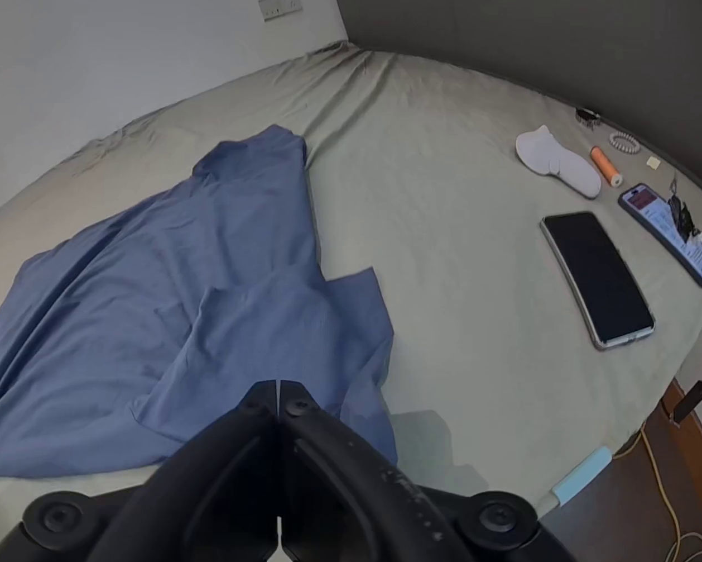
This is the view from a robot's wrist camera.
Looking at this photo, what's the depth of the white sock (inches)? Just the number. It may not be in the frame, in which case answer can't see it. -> 14
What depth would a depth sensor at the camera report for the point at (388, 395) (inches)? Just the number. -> 9
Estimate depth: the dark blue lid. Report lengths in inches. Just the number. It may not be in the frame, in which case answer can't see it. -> can't see it
